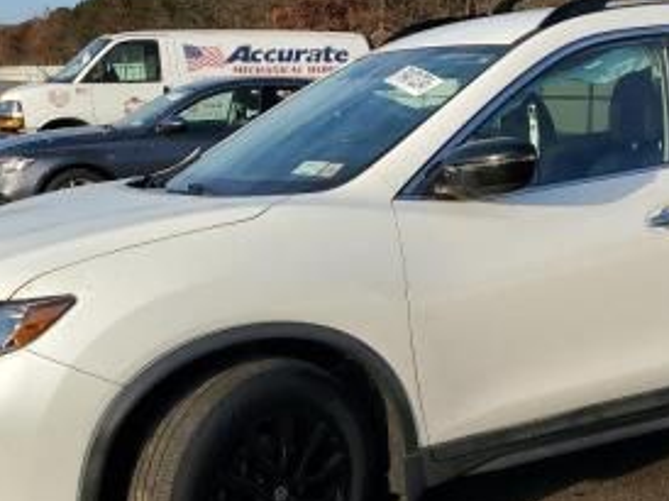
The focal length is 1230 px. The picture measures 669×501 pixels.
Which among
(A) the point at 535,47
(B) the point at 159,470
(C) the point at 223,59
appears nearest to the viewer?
(B) the point at 159,470

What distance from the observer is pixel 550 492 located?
4591 millimetres

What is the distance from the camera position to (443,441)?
3.84m

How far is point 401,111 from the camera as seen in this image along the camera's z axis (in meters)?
4.19

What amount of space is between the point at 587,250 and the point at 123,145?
8.64m

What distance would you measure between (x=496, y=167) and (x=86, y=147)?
28.3 ft

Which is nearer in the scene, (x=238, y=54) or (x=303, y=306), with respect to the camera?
(x=303, y=306)

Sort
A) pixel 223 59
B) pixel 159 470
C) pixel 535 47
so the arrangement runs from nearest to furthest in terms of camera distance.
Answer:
pixel 159 470, pixel 535 47, pixel 223 59

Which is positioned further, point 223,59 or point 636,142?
point 223,59

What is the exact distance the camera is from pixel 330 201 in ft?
12.4

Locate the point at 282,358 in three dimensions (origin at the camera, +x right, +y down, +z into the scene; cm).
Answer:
(-15, 31, 364)

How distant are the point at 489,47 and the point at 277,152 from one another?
83 cm

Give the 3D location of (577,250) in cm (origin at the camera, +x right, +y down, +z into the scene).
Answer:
(79, 0, 396)

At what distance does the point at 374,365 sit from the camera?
3.71 metres

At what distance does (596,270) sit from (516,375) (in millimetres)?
442

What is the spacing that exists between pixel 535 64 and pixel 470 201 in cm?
58

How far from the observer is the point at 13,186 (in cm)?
1171

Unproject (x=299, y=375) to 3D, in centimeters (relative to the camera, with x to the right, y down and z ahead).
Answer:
(-10, 36, 362)

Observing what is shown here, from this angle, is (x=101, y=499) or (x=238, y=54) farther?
(x=238, y=54)

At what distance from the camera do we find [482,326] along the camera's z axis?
3.83 meters

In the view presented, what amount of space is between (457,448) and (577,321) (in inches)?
22.9

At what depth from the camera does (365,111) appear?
440 cm

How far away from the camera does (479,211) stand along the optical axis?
12.7 ft
